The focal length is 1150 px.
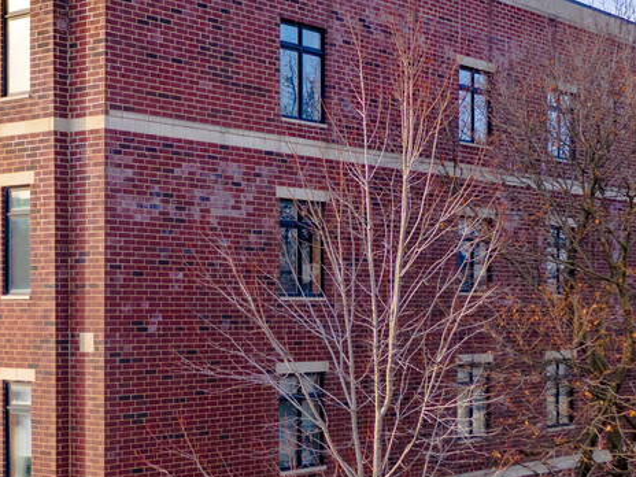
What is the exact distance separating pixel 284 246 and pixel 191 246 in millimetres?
2347

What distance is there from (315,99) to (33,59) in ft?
18.0

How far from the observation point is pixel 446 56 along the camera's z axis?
77.8ft

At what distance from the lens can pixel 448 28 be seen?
943 inches

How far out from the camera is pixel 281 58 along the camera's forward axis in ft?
66.3

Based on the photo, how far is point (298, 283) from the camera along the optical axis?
20.1 metres

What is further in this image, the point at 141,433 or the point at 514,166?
the point at 514,166

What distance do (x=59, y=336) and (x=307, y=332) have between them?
4995 millimetres

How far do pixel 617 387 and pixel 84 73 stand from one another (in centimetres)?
1058

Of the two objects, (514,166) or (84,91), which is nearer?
(84,91)

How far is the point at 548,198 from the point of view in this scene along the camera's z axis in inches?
868

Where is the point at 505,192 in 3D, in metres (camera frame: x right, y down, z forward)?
(3.77, -0.91, 23.85)

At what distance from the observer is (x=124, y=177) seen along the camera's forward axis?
1719cm

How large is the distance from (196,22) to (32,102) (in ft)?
9.75

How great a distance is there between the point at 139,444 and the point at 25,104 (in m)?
5.51

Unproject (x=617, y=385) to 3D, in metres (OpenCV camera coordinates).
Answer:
(5.16, 2.57, 20.27)

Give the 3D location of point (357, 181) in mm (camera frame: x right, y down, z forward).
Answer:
(688, -1021, 21118)

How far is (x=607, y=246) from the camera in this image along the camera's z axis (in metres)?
21.3

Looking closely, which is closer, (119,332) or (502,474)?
(119,332)

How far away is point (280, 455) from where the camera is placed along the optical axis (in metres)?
19.8

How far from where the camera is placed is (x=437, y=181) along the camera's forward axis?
2244 cm
